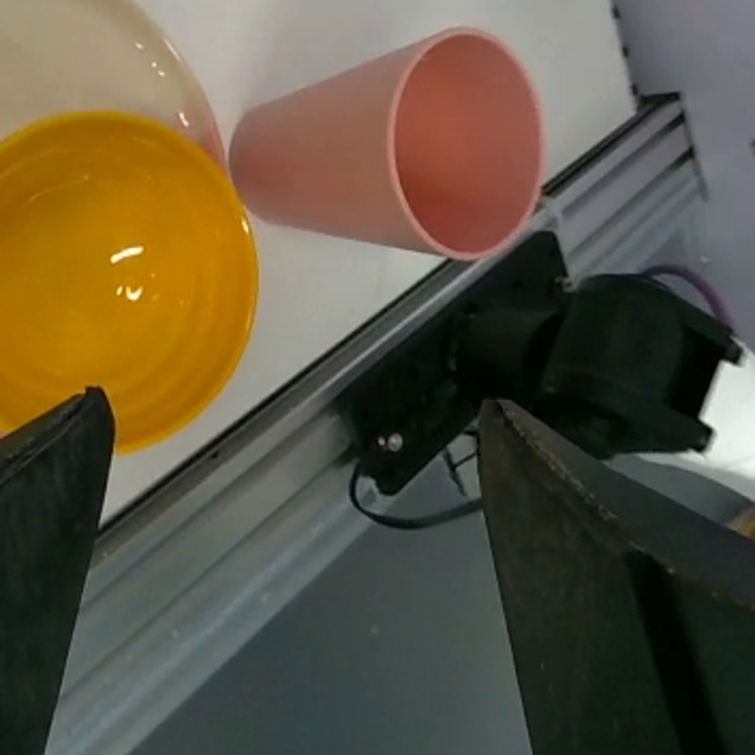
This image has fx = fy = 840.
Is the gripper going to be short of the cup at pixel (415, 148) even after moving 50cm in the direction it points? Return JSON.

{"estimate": false}

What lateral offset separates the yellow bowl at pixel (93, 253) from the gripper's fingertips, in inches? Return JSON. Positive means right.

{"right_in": -3.5}

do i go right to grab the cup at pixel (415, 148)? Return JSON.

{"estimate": true}

